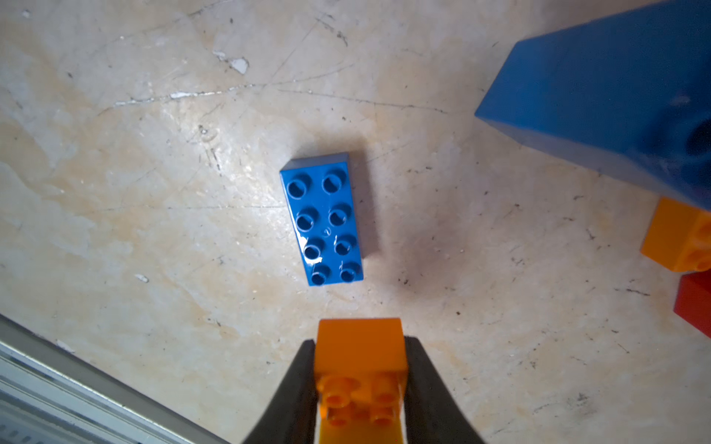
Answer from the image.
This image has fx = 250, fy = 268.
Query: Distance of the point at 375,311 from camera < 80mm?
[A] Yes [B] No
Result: [B] No
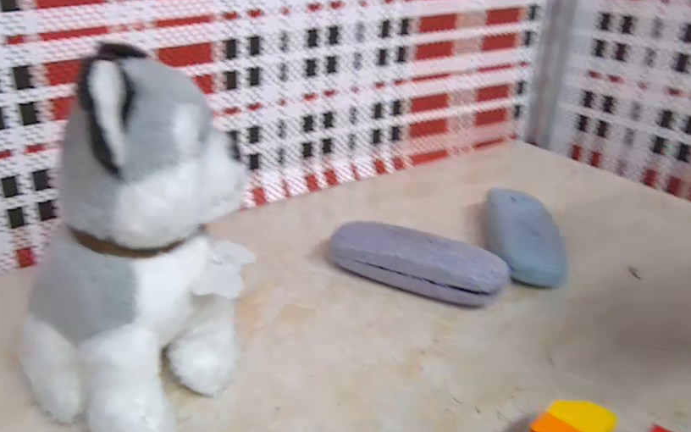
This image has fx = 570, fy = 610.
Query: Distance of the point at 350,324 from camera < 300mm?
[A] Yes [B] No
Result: [B] No
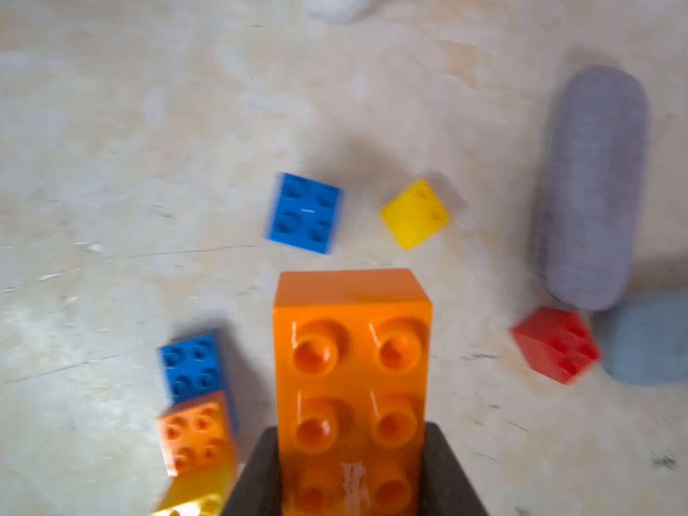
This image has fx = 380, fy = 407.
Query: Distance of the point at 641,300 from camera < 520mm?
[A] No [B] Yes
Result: [B] Yes
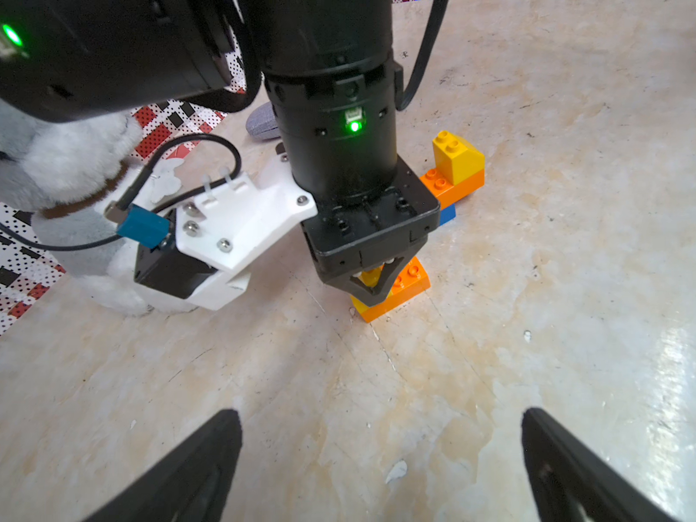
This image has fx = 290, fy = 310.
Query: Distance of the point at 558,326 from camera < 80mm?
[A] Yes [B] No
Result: [B] No
